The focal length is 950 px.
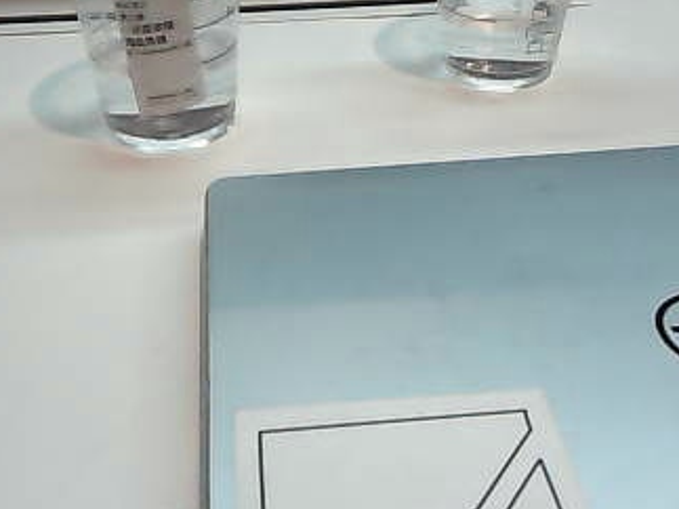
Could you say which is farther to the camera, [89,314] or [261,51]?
[261,51]

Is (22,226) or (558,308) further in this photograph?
(22,226)

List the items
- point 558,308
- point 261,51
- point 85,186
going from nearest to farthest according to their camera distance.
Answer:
1. point 558,308
2. point 85,186
3. point 261,51

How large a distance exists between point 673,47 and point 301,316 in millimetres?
322

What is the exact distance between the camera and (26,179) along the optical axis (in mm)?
424

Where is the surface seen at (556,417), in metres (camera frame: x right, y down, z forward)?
(0.062, 0.046, 0.282)

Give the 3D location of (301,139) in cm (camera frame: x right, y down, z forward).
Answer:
(-1.8, -5.5, 45.3)

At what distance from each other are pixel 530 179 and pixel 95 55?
0.200 metres

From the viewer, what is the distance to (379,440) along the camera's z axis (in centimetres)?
27.5

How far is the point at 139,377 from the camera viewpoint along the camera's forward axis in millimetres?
324

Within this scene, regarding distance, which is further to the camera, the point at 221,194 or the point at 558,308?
the point at 221,194

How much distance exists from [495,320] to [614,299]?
4.2 cm

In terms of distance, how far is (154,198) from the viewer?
0.411 m

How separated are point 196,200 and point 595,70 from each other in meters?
0.235

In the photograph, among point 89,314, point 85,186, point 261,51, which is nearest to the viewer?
point 89,314

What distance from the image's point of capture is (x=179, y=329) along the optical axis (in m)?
0.343

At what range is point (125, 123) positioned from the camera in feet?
1.435

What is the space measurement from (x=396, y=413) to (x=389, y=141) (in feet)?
0.640

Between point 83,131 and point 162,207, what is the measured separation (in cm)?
8.4

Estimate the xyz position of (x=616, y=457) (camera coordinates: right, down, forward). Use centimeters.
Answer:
(7.6, 5.5, 27.1)

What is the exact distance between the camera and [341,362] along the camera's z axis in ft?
0.985

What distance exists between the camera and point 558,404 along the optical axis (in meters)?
0.286

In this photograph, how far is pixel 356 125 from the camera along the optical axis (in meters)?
0.464
